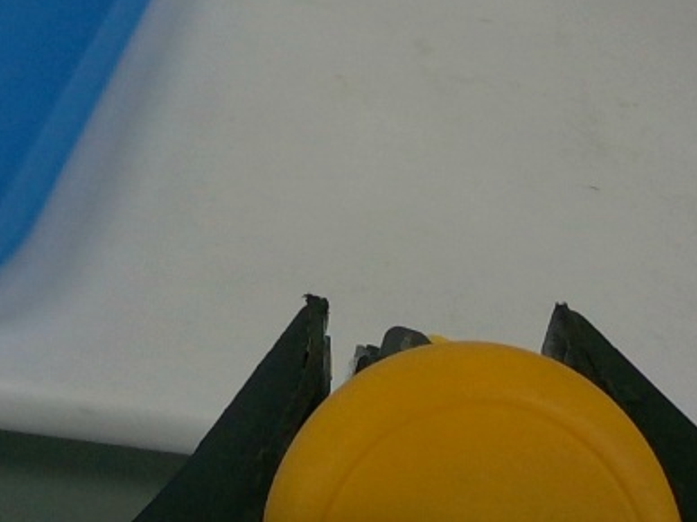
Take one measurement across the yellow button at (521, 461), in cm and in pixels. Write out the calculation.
Actual span ≈ 3.5 cm
Opposite edges: (282, 461), (656, 461)
Apparent span = 656 - 282 = 374 px
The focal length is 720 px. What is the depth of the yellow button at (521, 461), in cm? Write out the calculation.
Distance = focal length * actual span / apparent span = 720 * 3.5 / 374 = 6.7 cm
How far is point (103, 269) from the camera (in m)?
0.27
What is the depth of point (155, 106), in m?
0.33
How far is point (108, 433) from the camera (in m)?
0.23
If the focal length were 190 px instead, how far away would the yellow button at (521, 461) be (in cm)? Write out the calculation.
Distance = focal length * actual span / apparent span = 190 * 3.5 / 374 = 1.8 cm
